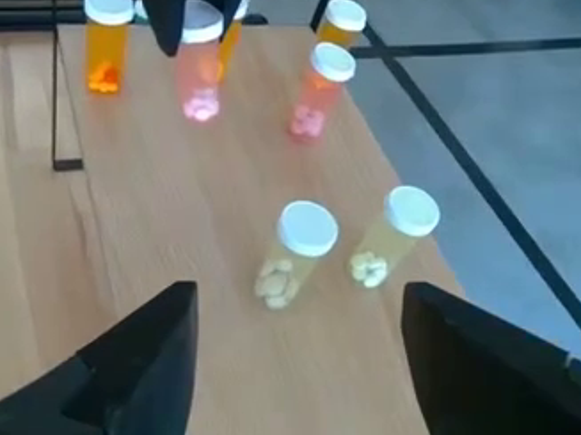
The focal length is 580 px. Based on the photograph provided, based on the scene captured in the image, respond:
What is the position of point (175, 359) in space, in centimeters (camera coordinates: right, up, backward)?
(-1.9, -2.3, -9.0)

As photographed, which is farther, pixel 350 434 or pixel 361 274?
pixel 361 274

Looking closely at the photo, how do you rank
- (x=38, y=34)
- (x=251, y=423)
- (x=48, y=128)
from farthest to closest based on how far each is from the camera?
(x=38, y=34), (x=48, y=128), (x=251, y=423)

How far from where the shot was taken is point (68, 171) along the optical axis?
19.26 inches

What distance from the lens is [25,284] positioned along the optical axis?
414 millimetres

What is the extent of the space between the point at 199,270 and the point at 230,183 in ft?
0.214

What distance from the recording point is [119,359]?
0.244 ft

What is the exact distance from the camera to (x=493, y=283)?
173.2 centimetres

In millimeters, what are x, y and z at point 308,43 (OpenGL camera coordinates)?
(13, 135, -447)

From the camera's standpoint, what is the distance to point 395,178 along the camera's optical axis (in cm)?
38.3

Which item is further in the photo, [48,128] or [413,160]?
[413,160]

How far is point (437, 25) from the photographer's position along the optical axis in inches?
103.50

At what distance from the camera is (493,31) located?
2730mm

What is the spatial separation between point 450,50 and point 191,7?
2437mm

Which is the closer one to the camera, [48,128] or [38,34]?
[48,128]

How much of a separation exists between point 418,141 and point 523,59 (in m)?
0.933

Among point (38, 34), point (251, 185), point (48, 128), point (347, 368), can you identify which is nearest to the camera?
point (347, 368)

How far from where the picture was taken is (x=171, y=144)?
0.344 meters

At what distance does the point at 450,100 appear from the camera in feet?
7.459

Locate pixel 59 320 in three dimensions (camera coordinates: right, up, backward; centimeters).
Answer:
(-17.0, -7.6, -40.6)

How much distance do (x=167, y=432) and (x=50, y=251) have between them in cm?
38.6

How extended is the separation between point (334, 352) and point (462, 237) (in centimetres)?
160.5

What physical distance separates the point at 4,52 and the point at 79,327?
1.049ft
